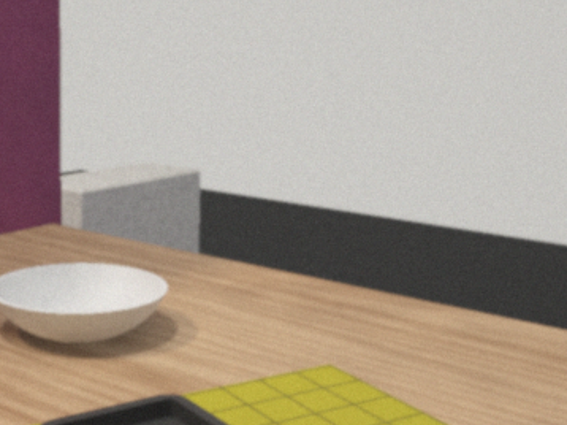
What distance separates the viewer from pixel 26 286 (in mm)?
649

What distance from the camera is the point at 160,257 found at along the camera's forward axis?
83.7 centimetres

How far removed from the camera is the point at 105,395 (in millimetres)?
517

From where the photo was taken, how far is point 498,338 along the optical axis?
660mm

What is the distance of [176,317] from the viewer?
66.5 cm

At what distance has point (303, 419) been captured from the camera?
1.645 ft

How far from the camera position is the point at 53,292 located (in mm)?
661

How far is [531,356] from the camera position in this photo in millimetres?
628
